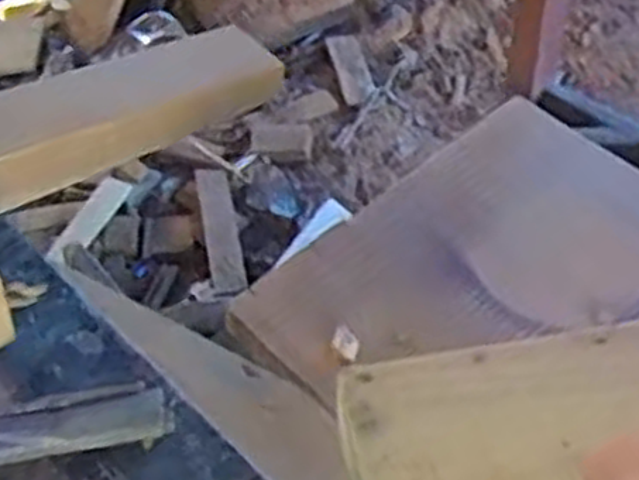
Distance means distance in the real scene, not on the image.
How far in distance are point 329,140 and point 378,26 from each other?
0.997ft

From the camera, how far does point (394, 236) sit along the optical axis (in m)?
0.825

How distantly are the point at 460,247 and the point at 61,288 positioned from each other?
437 millimetres

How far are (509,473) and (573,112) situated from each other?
63.7 centimetres

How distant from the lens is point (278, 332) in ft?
2.535

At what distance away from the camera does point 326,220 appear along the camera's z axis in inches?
54.50

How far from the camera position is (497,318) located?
780 millimetres

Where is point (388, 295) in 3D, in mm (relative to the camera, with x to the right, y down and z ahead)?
(53, 42, 791)

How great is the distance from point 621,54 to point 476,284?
1034mm

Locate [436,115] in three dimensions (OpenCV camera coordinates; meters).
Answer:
(0.185, -0.199, 1.599)

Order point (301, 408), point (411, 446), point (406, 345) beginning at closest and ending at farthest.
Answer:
1. point (411, 446)
2. point (301, 408)
3. point (406, 345)

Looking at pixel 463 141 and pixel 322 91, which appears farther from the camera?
pixel 322 91

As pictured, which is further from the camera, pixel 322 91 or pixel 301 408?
pixel 322 91

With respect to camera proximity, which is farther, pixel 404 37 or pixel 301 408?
pixel 404 37

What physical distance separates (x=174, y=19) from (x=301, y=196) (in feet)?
1.327

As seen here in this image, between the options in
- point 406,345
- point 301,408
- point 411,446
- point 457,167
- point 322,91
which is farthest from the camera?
point 322,91

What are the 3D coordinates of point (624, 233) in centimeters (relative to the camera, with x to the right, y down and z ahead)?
(23.9, -0.7, 82.4)

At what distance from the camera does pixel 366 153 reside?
5.017ft

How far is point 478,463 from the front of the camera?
0.361 m

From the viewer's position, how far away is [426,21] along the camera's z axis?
174.5 cm

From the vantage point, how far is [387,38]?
170.8cm

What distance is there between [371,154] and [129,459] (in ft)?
3.827

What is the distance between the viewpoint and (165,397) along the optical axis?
408 mm
